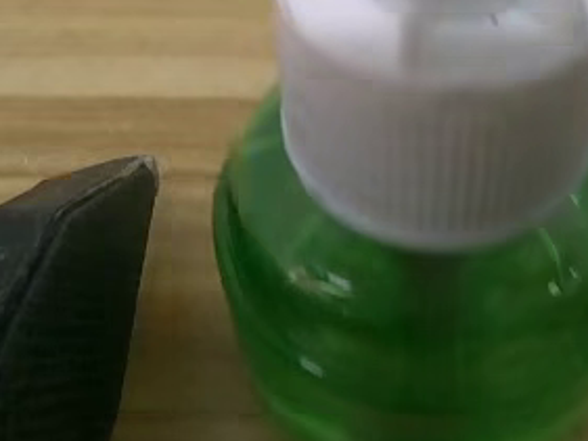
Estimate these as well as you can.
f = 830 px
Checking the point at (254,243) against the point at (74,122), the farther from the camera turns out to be the point at (74,122).
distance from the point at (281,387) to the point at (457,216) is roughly 2.7 centimetres
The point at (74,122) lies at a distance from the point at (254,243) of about 5.6 centimetres.
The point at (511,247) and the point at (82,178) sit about 4.4 centimetres from each other.
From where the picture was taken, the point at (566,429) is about 8.3 centimetres away.
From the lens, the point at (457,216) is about 6.3 centimetres away.
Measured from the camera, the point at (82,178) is 8.7 centimetres away.
